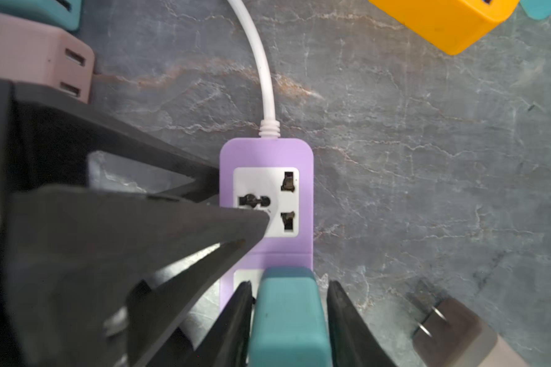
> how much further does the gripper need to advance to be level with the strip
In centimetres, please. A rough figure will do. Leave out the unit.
4
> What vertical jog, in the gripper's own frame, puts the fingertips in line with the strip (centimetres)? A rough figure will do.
5 up
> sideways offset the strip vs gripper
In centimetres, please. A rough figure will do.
1 to the left
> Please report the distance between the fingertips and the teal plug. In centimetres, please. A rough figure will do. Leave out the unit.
2
